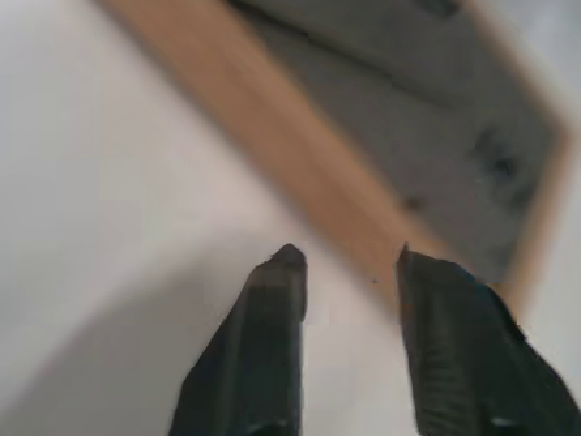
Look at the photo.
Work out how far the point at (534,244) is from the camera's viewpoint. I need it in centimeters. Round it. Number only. 19
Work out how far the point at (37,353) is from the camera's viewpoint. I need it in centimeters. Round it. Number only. 11
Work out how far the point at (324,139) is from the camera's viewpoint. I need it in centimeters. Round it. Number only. 13
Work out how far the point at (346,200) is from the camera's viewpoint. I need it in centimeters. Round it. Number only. 14
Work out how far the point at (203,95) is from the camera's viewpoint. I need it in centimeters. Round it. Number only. 14
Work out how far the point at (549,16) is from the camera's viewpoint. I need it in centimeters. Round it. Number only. 29
